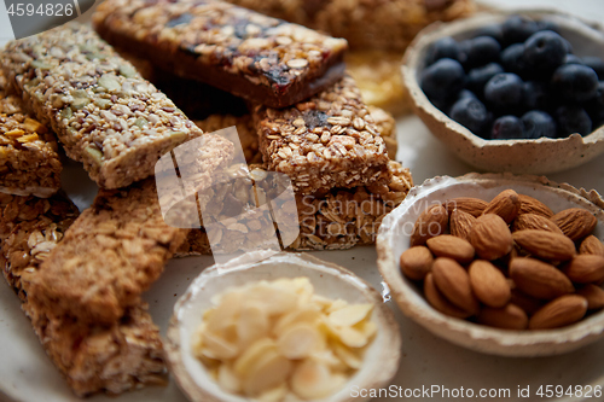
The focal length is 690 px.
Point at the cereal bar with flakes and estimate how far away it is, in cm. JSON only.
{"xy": [331, 215], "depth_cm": 25.2}
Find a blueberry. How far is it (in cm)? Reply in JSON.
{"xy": [575, 82], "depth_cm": 26.5}
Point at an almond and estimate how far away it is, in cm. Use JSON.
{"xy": [539, 279], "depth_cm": 20.9}
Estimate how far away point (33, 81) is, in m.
0.253
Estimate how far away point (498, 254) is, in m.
0.215
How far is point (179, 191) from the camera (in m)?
0.234
